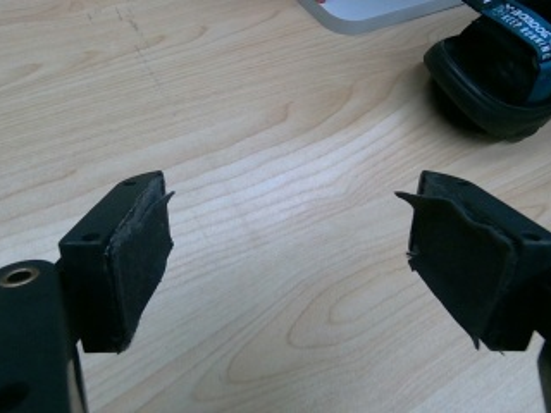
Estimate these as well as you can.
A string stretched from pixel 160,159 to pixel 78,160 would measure 44 millimetres.
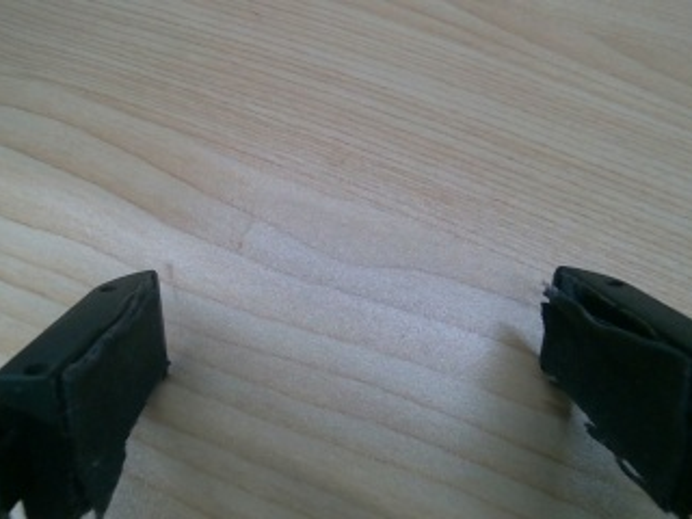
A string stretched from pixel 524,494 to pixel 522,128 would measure 96 millimetres.
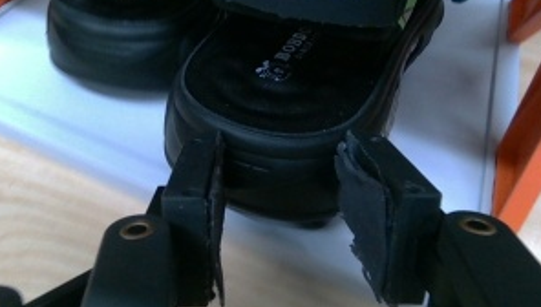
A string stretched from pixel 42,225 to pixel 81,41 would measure 69 millimetres.
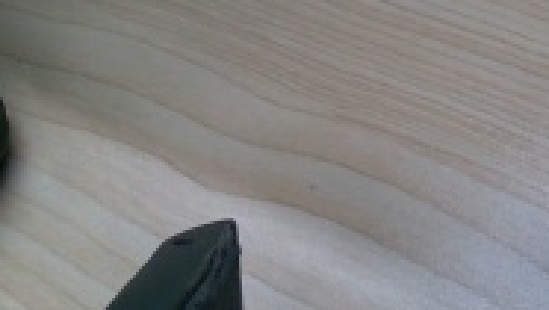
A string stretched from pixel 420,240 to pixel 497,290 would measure 19 millimetres.
